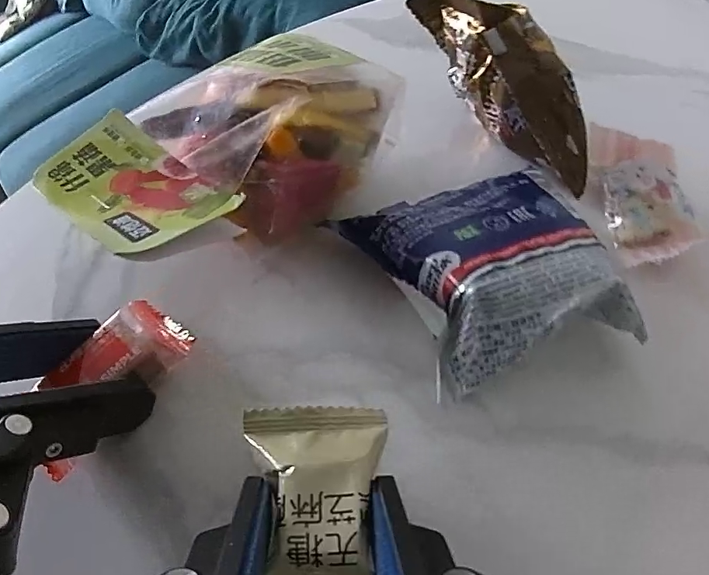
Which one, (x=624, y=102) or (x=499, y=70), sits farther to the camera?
(x=624, y=102)

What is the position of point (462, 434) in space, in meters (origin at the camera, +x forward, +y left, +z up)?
(0.135, -0.033, -0.043)

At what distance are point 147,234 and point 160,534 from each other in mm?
85

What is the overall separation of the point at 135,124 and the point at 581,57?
29.2 cm

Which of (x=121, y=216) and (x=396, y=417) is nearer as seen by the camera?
(x=121, y=216)

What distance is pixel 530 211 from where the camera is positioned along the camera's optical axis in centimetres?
14.1

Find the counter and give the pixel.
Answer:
[602, 468]

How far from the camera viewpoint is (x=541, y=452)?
131mm

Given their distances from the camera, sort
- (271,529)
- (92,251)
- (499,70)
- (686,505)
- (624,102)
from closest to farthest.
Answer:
(271,529) → (686,505) → (499,70) → (92,251) → (624,102)

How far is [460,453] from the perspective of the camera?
131mm

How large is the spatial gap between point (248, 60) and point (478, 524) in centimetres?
16.3

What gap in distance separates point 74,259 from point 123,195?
75 millimetres

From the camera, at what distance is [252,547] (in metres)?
0.079

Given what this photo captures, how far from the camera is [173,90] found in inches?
5.92

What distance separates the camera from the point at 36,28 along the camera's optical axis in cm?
146.5

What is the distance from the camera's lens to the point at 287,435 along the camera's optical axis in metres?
0.117

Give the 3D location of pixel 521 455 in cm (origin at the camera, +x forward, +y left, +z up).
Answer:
(13.1, -5.1, -4.9)

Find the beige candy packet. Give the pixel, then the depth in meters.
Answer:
(317, 531), 0.097 meters

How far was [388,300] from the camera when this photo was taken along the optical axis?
161 millimetres
